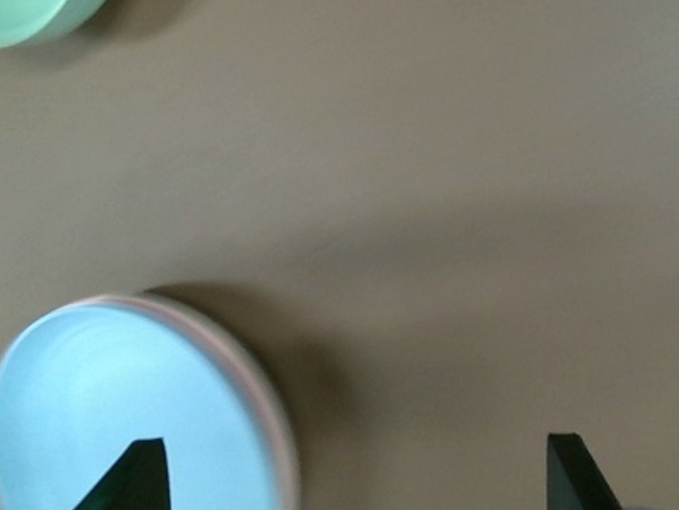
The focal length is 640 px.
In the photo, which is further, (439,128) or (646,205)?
(439,128)

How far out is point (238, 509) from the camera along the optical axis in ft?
1.183

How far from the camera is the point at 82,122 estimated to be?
38.5cm

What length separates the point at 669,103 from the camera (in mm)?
271

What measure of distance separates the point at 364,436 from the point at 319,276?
0.090 m

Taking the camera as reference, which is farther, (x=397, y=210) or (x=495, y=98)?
(x=397, y=210)

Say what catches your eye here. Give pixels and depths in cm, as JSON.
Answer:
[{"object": "blue plate", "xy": [98, 394], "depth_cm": 38.1}, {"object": "pink plate", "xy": [268, 411], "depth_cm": 34.0}]

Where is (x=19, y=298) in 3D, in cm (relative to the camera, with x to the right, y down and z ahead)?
(-20.0, 2.6, 42.4)

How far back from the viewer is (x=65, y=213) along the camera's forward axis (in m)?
0.397

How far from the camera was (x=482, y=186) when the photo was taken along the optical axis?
0.310m

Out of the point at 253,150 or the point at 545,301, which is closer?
the point at 545,301

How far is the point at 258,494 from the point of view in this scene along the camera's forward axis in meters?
0.353

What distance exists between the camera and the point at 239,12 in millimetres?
344

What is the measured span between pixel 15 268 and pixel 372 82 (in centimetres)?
25.8

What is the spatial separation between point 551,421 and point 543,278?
0.072 m

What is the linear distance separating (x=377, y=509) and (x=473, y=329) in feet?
0.390

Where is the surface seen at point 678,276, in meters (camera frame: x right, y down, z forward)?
(0.156, 0.010, 0.282)

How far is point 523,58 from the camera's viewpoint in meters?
0.292
